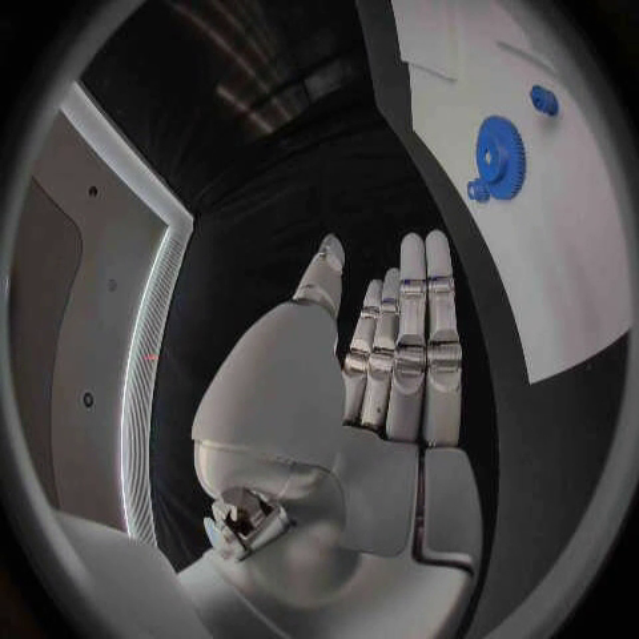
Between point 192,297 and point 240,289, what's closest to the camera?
Point 240,289
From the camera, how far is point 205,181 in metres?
1.27m
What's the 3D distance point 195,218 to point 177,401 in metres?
1.55m
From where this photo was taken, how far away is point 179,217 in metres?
1.46m
